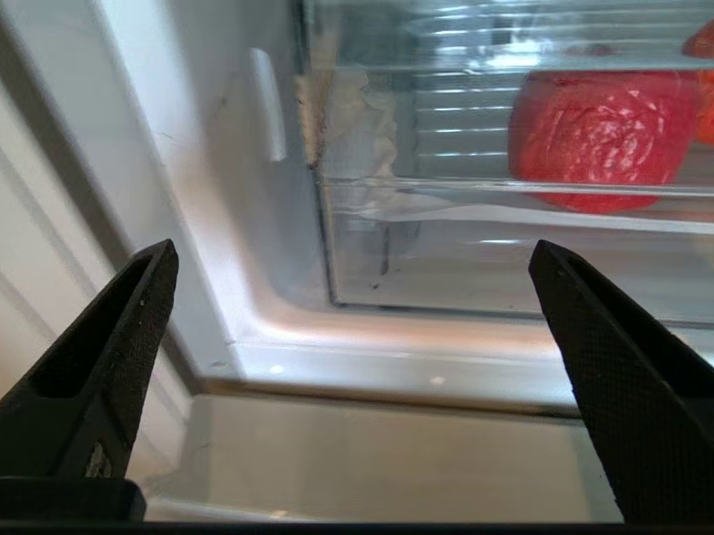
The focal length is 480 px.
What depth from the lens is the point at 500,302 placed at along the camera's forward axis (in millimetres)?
243

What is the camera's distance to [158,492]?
23.0cm

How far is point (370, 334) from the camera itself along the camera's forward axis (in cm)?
23.6

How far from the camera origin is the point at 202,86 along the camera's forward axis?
5.77 inches

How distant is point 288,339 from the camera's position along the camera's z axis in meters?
0.235

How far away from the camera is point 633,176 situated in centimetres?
20.2

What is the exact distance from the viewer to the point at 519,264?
0.771 feet

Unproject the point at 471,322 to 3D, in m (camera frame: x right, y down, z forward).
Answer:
(0.054, 0.026, 0.241)

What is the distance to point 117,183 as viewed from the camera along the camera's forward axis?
160 millimetres

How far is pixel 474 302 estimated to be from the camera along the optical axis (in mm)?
243

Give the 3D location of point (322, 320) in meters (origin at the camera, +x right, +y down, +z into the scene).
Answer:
(-0.017, 0.025, 0.236)

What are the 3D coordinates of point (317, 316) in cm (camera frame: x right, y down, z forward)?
(-1.9, 2.3, 23.6)
